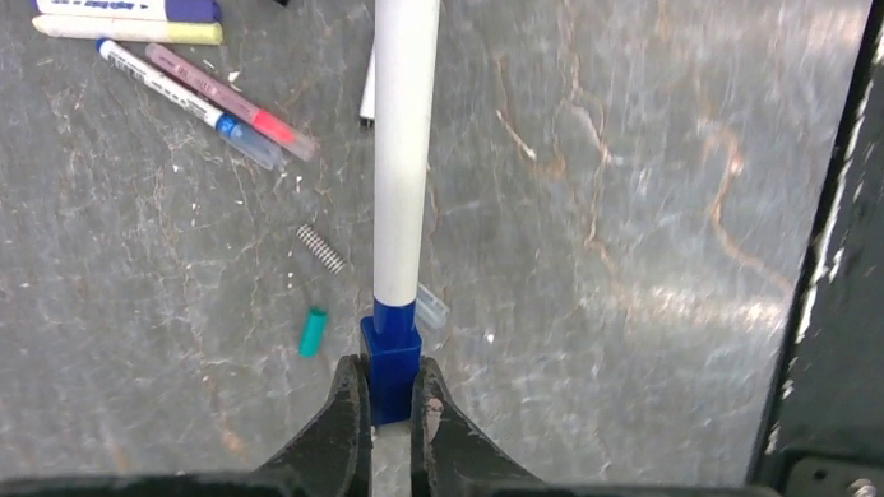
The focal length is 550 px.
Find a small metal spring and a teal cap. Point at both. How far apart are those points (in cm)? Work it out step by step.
Small metal spring: at (313, 240), depth ≈ 33.9 cm
Teal cap: at (316, 316), depth ≈ 34.8 cm
Gap across the image ≈ 4.7 cm
Depth gap = 34.8 - 33.9 = 0.9 cm
Total distance = √(gap across the image² + depth gap²) = √(4.7² + 0.9²) = 4.8 cm
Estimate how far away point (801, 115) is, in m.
0.277
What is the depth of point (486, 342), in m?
0.339
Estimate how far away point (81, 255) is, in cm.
38.2
